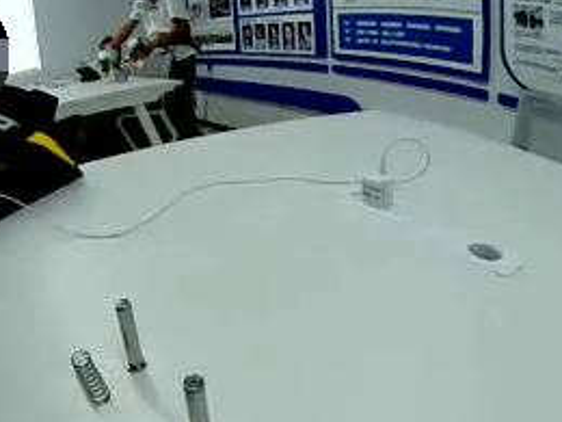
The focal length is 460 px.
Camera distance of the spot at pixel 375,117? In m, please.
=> 1.209 m.
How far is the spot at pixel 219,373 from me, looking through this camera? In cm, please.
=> 31.0 cm.
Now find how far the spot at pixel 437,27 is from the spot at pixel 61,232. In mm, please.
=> 2322 mm.
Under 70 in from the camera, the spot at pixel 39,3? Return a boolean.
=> False
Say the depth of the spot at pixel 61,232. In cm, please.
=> 55.1 cm.
